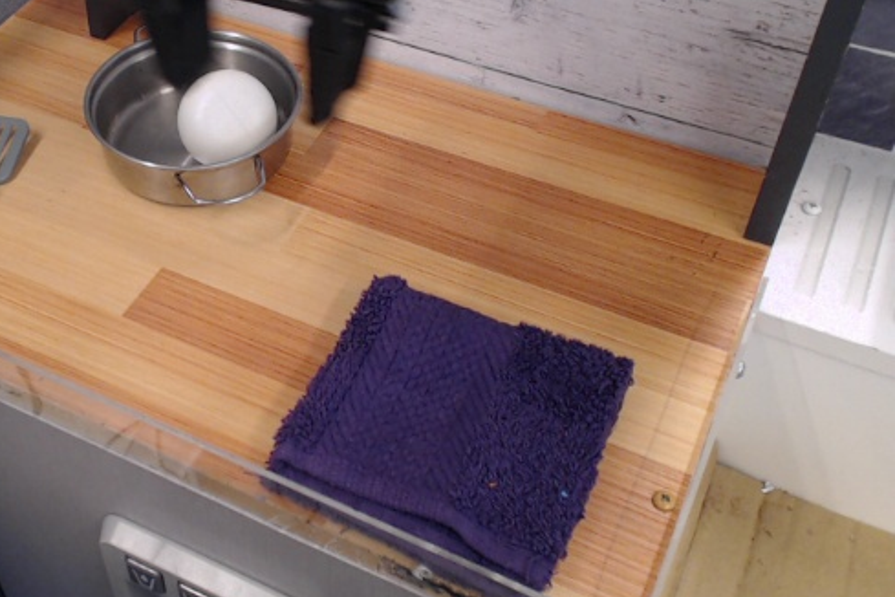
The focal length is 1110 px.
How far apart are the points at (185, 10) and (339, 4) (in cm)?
6.7
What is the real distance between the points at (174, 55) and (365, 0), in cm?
7.5
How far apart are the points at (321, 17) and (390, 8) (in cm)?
2.2
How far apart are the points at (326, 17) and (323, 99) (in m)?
0.033
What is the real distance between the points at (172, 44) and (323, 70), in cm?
5.7
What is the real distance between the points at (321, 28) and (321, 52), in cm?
0.9
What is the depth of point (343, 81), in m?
0.361
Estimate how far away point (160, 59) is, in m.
0.387
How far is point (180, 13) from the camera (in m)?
0.379
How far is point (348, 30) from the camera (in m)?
0.346
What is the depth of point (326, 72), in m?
0.359
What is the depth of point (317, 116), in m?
0.374
